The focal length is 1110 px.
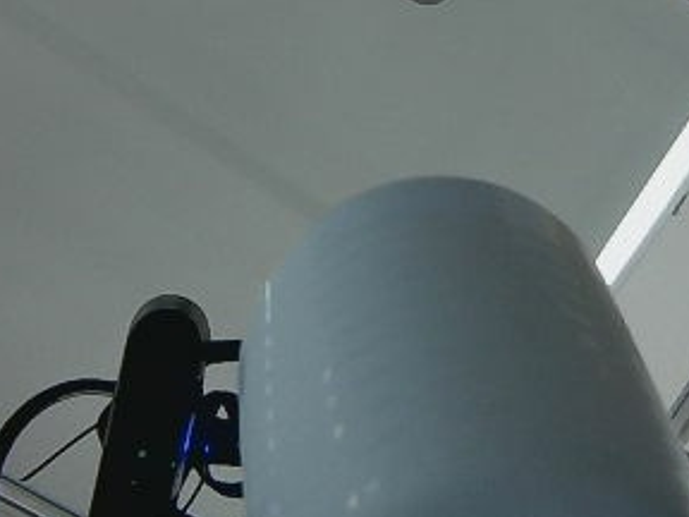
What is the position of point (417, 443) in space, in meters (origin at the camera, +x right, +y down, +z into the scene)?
(0.008, 0.021, 0.129)

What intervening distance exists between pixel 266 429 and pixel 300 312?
2.0 cm

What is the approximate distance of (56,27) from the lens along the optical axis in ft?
7.44

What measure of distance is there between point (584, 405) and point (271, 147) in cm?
225.5

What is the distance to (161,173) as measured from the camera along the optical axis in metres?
2.35

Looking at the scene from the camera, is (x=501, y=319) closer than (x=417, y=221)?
Yes

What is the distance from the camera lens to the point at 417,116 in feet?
7.83

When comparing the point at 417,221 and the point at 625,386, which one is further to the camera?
the point at 417,221

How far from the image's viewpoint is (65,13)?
7.431ft

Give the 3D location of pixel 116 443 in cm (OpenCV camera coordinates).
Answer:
(-6.5, 5.2, 32.4)

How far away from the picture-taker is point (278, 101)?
7.704 feet

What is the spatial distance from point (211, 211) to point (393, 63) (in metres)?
0.50

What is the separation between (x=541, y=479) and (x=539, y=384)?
0.02 m

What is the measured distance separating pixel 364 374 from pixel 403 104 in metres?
2.27

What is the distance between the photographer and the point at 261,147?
236.5 centimetres

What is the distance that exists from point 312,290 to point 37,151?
225.0 cm

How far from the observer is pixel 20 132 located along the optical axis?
2.30 metres

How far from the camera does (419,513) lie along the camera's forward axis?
12.1 centimetres

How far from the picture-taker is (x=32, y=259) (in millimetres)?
2362

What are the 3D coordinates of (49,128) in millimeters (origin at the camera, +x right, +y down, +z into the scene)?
(-605, -269, 2309)
